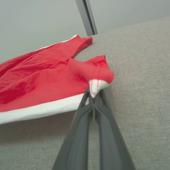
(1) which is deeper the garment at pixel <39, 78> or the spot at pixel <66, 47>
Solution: The spot at pixel <66, 47>.
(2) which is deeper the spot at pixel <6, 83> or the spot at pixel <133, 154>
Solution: The spot at pixel <6, 83>.
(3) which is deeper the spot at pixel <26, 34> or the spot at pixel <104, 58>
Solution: The spot at pixel <26, 34>.
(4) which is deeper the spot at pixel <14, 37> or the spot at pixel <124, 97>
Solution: The spot at pixel <14, 37>.
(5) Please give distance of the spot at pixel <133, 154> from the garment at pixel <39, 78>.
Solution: Roughly 20.4cm.
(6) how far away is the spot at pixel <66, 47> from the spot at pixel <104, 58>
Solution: Roughly 13.8cm.
